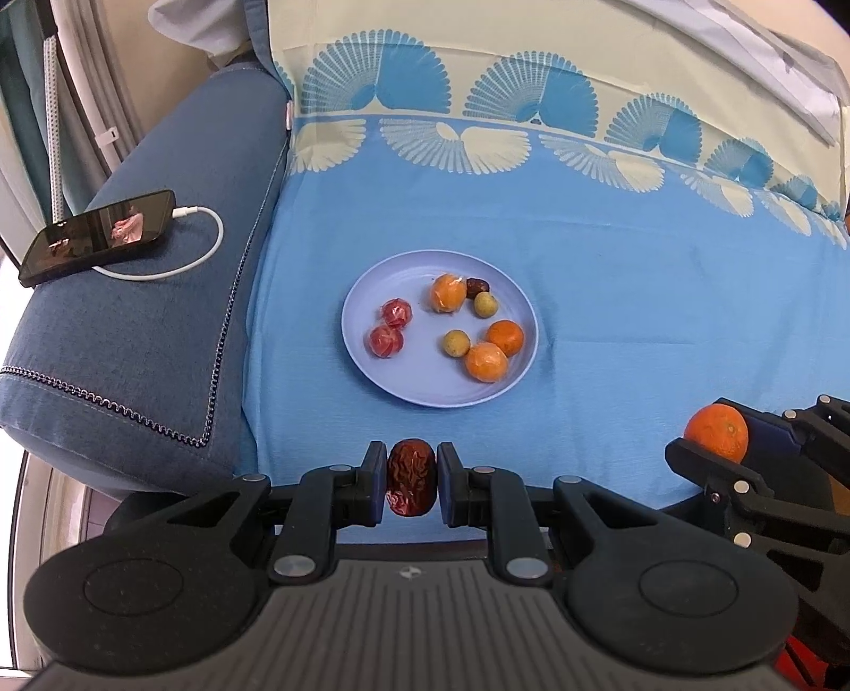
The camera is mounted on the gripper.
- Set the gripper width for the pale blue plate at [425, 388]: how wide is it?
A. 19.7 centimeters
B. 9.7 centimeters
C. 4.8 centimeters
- A
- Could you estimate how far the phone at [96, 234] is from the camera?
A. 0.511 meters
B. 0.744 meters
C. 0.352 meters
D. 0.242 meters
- D
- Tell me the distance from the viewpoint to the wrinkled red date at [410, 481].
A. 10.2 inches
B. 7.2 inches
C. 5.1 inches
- C
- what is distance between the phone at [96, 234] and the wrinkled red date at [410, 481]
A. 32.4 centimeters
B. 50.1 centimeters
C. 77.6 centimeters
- A
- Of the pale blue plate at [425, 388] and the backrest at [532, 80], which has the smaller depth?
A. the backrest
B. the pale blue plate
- B
